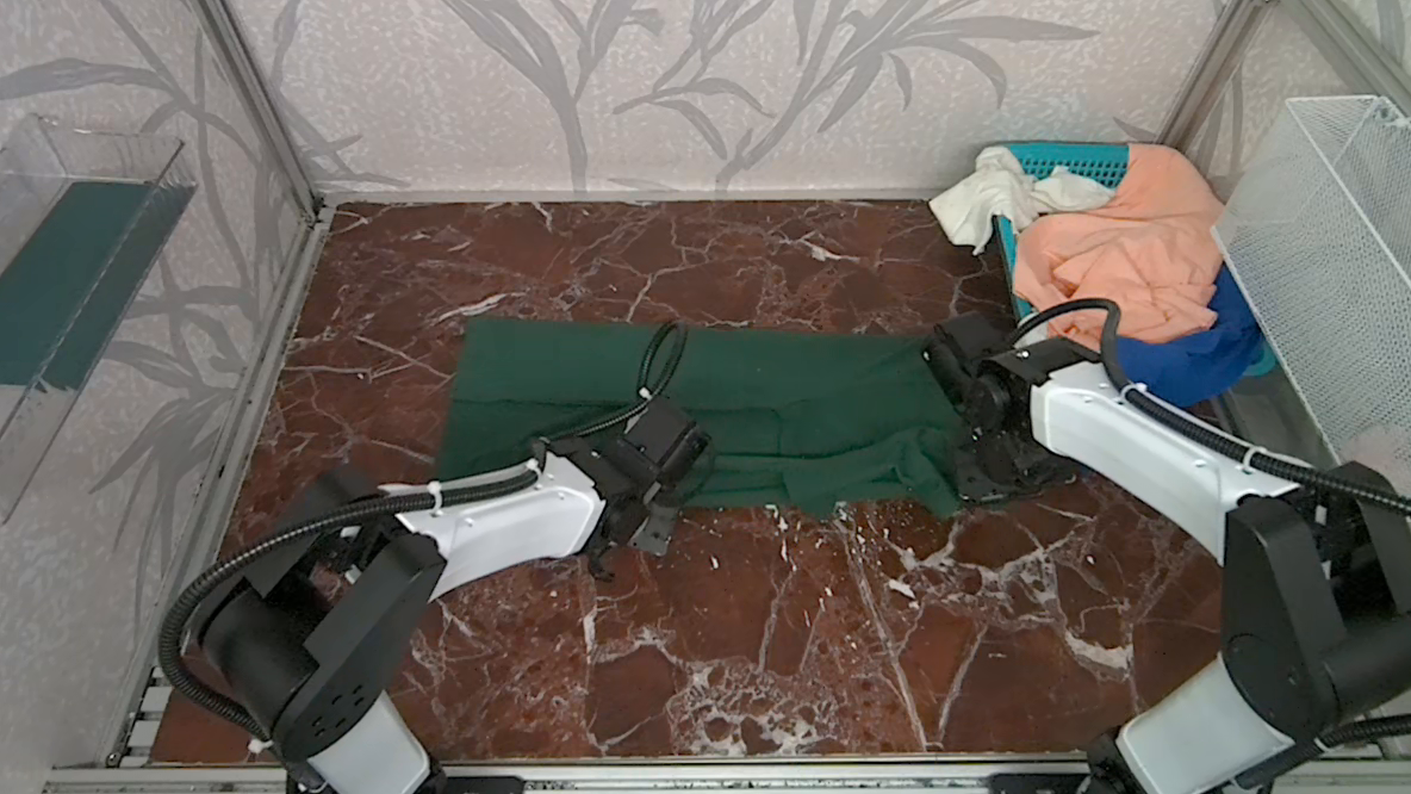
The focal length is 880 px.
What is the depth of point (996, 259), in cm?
109.3
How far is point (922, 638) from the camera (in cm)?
85.8
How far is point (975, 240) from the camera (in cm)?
112.4
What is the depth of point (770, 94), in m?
1.165
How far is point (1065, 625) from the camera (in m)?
0.868
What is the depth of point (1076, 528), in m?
0.930
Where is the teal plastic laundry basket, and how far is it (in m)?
(1110, 161), 1.167 m
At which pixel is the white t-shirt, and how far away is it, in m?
(996, 196), 1.094 m
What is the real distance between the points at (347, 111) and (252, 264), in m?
0.236
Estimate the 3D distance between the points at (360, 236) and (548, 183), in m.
0.270
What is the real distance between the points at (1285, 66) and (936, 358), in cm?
60.0
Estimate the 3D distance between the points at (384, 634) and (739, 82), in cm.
84.2
